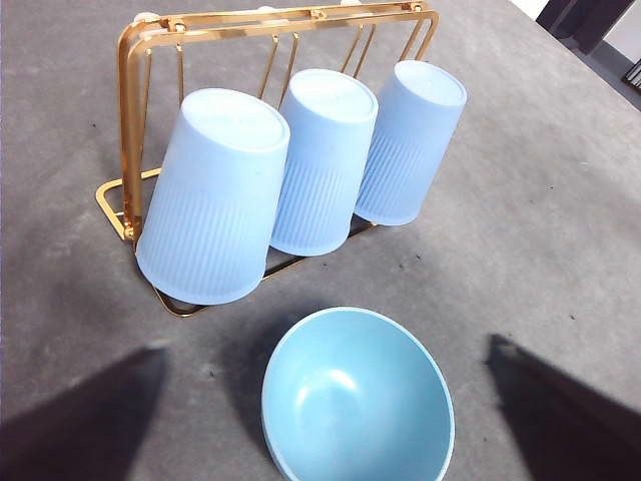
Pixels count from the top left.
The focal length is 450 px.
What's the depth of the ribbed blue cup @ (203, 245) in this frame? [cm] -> about 25 centimeters
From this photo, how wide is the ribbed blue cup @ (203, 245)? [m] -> about 0.07 meters
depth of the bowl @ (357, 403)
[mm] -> about 312 millimeters
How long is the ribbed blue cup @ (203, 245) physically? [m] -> about 0.13 meters
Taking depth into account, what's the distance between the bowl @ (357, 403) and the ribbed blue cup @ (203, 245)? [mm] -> about 152 millimeters
